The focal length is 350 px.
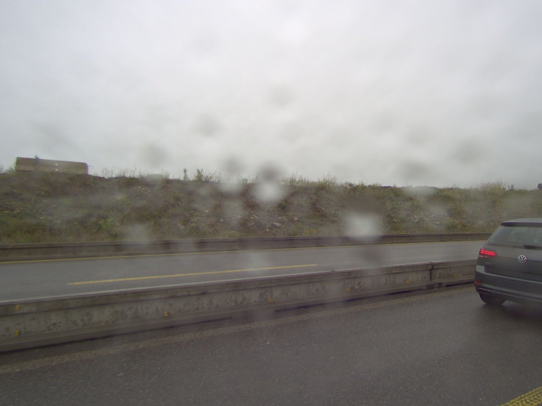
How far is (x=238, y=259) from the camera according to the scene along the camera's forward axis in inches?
394

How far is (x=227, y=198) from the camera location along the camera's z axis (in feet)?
74.8

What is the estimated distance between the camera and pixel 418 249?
42.5 feet

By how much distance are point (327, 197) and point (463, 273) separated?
881 inches

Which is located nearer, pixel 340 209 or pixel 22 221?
pixel 22 221

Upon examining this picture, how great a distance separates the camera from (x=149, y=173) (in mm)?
22913

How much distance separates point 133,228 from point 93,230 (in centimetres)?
187

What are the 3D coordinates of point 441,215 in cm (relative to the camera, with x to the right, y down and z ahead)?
(1362, 97, 2711)

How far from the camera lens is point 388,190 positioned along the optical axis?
106 ft

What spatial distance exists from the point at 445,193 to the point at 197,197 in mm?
27146

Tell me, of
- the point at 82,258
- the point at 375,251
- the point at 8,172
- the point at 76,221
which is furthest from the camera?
the point at 8,172

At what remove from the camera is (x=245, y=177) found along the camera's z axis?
83.2ft

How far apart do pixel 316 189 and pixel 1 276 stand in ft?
73.2

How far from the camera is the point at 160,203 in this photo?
20.6 meters

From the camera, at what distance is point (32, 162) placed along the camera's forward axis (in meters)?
20.4

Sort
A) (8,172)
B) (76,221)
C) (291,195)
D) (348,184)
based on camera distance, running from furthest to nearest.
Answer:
(348,184)
(291,195)
(8,172)
(76,221)

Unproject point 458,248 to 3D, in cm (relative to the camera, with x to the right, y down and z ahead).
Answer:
(278, 65, 504)

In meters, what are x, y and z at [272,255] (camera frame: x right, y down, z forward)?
(0.04, 1.59, 10.80)

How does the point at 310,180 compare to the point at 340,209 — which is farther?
the point at 310,180

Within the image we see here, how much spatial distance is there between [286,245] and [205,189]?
10.3 meters

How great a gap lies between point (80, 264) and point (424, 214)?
92.1ft

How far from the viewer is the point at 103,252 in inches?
424

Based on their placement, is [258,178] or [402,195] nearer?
[258,178]
